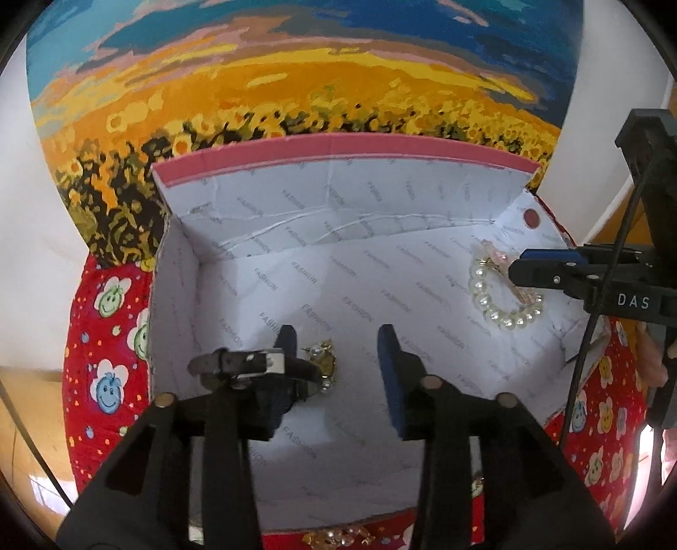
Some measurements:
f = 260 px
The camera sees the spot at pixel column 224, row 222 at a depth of 0.149 m.
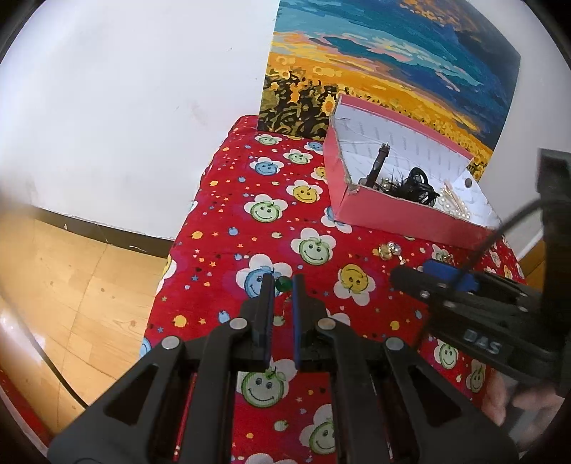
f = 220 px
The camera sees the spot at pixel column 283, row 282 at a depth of 0.157 m.
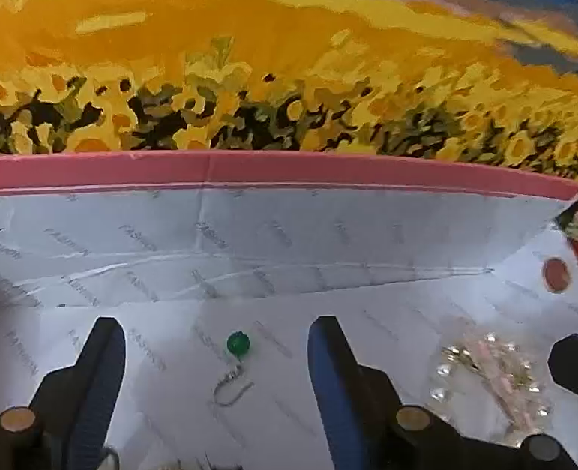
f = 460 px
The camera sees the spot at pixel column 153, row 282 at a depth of 0.183 m.
